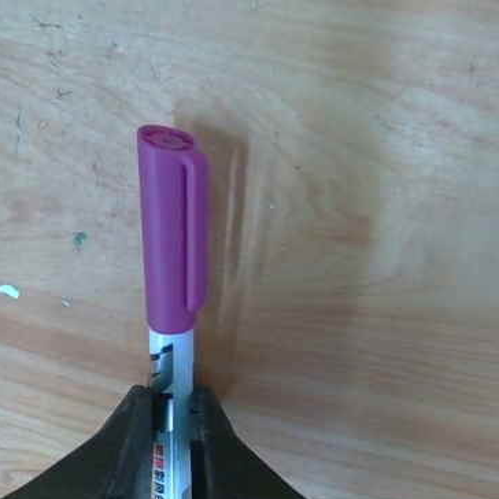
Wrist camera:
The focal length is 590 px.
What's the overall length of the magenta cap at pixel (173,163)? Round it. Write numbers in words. four centimetres
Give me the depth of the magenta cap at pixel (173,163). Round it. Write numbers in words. eleven centimetres
